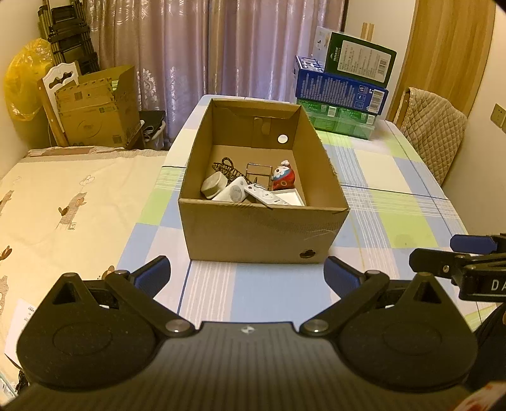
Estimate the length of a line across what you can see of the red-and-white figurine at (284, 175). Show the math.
Real size ≈ 4.4 cm
Endpoints: (272, 175), (294, 175)
Size in pixels = 294 - 272 = 22 px
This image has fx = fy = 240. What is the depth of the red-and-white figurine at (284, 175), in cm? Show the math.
Depth = focal length × real size / size in pixels = 240 × 4.4 / 22 = 48.0 cm
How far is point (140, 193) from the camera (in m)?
0.834
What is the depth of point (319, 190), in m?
0.387
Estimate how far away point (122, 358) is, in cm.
4.2
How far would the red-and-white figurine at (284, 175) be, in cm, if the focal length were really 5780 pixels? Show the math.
Depth = focal length × real size / size in pixels = 5780 × 4.4 / 22 = 1156.0 cm
